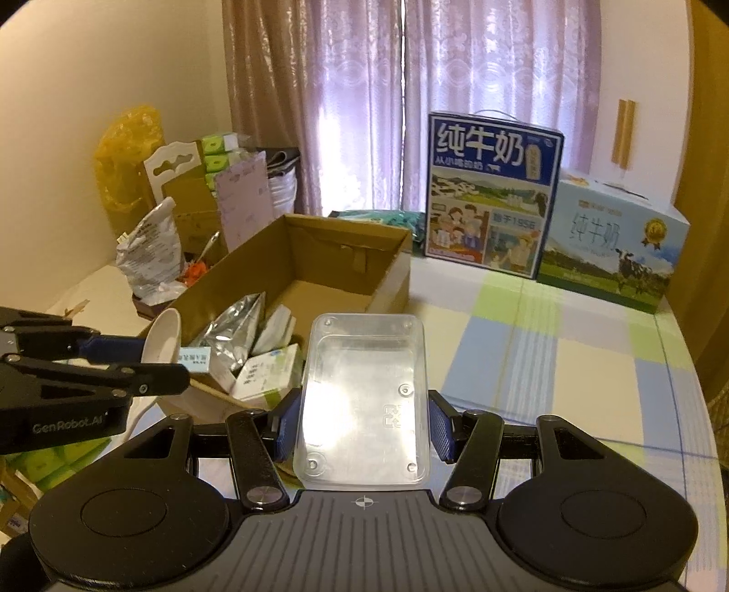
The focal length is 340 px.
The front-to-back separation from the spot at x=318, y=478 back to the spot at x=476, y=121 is 35.3 cm.
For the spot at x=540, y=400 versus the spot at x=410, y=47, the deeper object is the spot at x=410, y=47.
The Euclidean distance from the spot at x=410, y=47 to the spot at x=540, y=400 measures 145.2 cm.
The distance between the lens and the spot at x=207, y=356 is 28.7 cm.
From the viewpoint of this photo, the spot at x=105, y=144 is 101.8 cm away.
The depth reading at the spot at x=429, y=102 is 125.7 cm.
